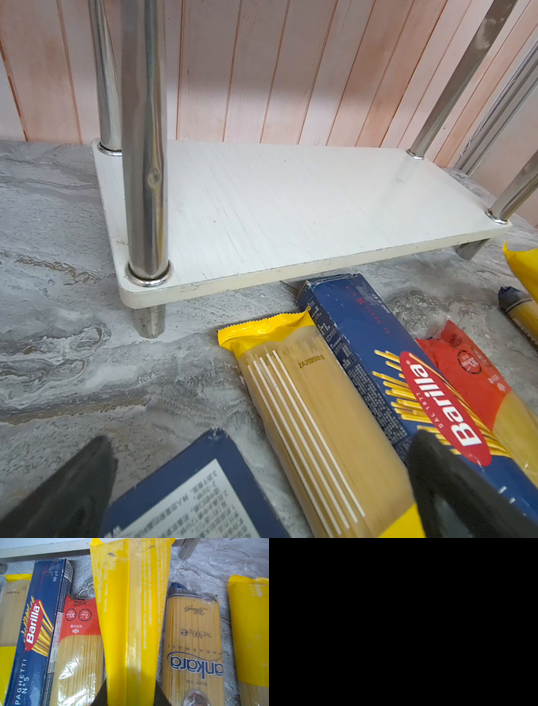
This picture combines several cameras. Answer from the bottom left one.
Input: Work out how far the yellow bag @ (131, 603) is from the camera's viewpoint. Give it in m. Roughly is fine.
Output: 0.08 m.
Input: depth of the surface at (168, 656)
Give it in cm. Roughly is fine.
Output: 15 cm.
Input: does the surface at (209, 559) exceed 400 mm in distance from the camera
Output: No.
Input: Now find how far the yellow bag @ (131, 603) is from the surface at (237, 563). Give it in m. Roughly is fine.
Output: 0.26 m.
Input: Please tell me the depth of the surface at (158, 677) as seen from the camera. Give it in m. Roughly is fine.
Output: 0.08 m.
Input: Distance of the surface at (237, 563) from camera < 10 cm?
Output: No.
